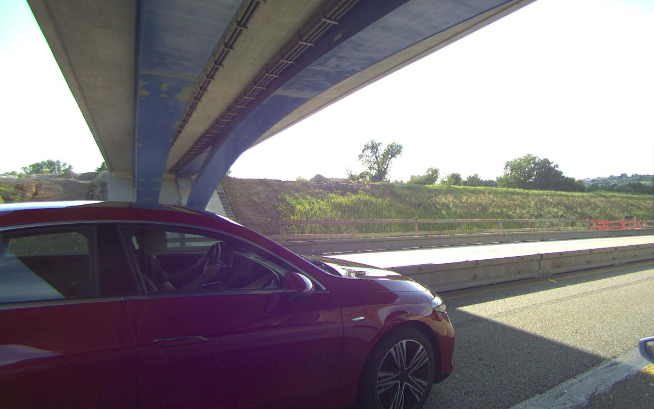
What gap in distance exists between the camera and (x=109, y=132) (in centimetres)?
2449

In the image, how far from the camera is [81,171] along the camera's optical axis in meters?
44.3

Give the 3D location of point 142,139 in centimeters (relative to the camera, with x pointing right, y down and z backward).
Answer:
(-1176, -407, -2110)

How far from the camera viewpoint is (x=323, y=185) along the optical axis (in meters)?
57.3

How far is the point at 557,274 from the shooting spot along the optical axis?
7.56 metres

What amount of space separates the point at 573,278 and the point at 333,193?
48.4 meters

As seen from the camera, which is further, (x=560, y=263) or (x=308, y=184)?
(x=308, y=184)

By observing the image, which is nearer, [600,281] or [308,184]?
[600,281]

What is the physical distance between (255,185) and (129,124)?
1137 inches

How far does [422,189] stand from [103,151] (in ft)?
179

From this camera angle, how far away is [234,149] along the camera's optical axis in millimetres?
25408

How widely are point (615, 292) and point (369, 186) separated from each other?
5554cm

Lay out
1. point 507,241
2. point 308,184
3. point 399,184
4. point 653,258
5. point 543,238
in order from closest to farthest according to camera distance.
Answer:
point 653,258, point 507,241, point 543,238, point 308,184, point 399,184

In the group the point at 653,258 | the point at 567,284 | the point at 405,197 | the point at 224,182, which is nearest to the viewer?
the point at 567,284

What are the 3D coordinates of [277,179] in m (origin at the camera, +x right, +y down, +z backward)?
(-8.40, -4.25, -54.37)

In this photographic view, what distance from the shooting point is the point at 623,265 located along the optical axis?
8977 millimetres

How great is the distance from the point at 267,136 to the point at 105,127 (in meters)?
11.3

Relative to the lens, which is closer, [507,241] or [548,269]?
[548,269]

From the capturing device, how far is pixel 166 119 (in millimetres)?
18321

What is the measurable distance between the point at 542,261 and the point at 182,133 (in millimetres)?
24575

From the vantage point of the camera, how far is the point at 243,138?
22882 mm

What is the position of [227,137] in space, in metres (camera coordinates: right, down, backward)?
(-6.81, -4.44, -22.30)

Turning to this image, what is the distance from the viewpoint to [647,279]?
7.27 metres
